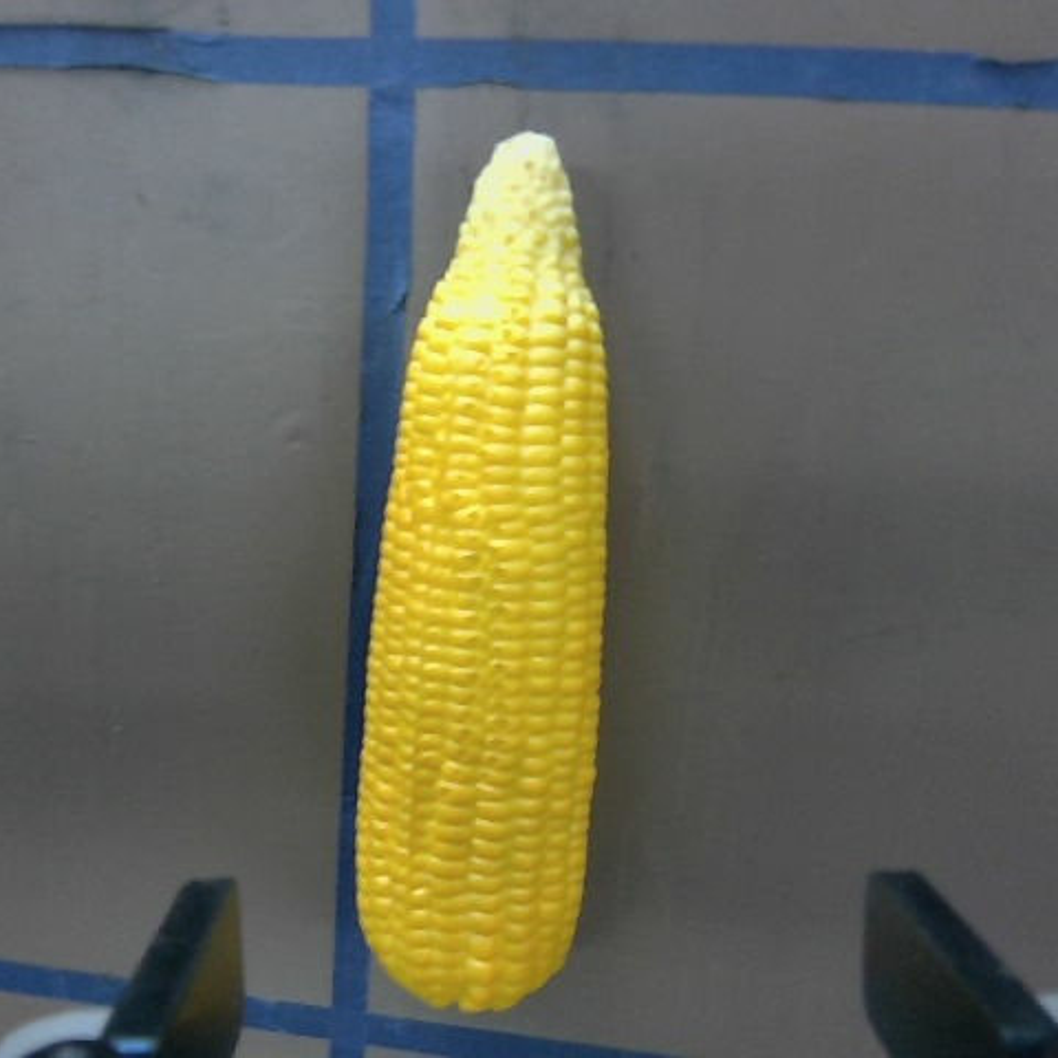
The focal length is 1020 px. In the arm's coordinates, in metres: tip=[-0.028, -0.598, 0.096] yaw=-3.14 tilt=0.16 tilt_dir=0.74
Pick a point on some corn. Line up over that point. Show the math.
Corn: at (490, 594)
Going straight down, the gripper lands at: (554, 768)
Gap right in the picture ≈ -0.012 m
Gap up in the picture ≈ 0.037 m
Picture right, in the arm's axes = (cos(yaw), sin(yaw)) = (cos(-3.14), sin(-3.14)) = (-1.000, -0.002)
Picture up, in the arm's axes = (-sin(yaw), cos(yaw)) = (0.002, -1.000)
Move = gap right × picture right + gap up × picture up = -0.012 × (-1.000, -0.002) + 0.037 × (0.002, -1.000) = (0.012, -0.037) m
Target = tip + move = (-0.028, -0.598) + (0.012, -0.037) = (-0.016, -0.635) m
Distance to move = √(0.012² + (-0.037)²) = 0.039 m
Lined up to begin with (within 0.02 m)? 0.039 ≥ 0.02, so no
